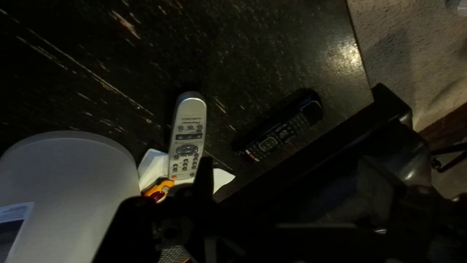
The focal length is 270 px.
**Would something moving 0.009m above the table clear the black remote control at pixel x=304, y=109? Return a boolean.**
false

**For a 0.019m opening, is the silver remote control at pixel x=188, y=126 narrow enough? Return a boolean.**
false

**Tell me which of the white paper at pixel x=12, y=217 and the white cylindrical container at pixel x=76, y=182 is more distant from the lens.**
white cylindrical container

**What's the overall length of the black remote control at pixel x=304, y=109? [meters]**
0.144

